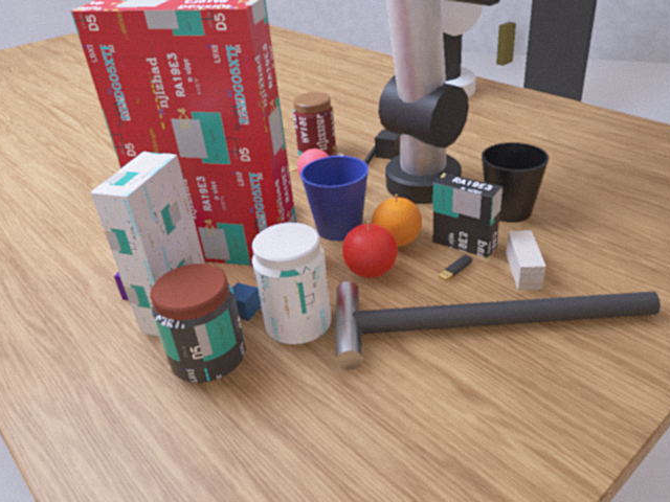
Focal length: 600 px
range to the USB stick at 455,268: 703 millimetres.
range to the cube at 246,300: 658 millimetres.
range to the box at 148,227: 591 millimetres.
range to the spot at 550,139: 991 millimetres.
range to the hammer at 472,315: 616 millimetres.
